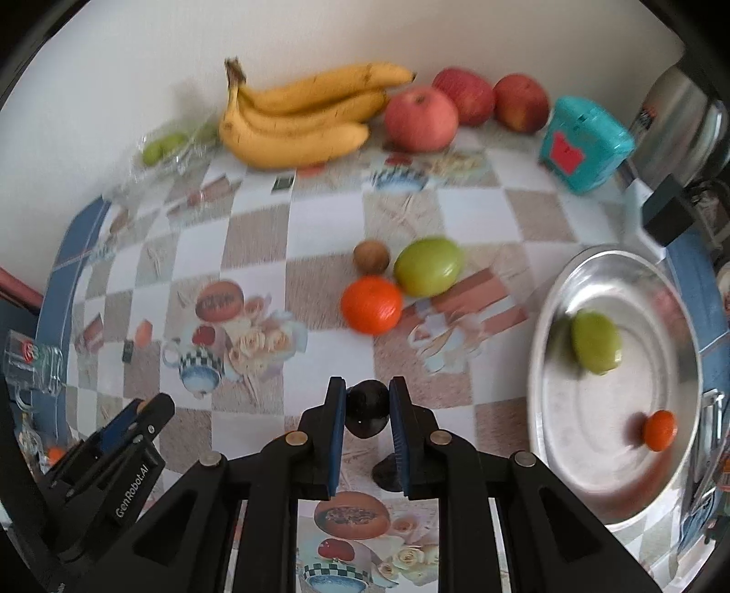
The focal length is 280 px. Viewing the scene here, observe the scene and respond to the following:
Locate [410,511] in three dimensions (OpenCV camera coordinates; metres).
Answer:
(0.032, 0.134, 0.153)

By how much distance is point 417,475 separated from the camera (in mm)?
67

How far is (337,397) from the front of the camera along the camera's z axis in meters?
0.103

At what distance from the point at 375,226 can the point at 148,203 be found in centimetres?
33.9

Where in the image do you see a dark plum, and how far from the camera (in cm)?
[366,406], 11.8 cm

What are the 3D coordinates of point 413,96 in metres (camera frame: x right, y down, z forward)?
(0.047, -0.206, 0.203)

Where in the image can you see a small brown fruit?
(372, 257)

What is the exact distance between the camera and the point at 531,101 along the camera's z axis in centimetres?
20.1

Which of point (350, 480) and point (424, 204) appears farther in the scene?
point (424, 204)

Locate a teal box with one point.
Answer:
[585, 145]

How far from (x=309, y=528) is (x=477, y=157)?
36.0cm

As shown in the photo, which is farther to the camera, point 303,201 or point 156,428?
point 303,201

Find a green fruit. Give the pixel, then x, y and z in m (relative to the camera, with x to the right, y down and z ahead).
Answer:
[596,342], at (0.161, 0.020, 0.144)

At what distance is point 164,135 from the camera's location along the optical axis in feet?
0.921

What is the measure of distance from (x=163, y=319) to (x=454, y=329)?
0.855 ft

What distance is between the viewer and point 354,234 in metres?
0.220

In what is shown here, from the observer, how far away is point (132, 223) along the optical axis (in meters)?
0.281

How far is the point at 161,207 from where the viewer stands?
0.278 m

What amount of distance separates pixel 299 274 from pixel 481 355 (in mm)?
149

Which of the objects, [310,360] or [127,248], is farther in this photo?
[127,248]

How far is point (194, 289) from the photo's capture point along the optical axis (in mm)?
226
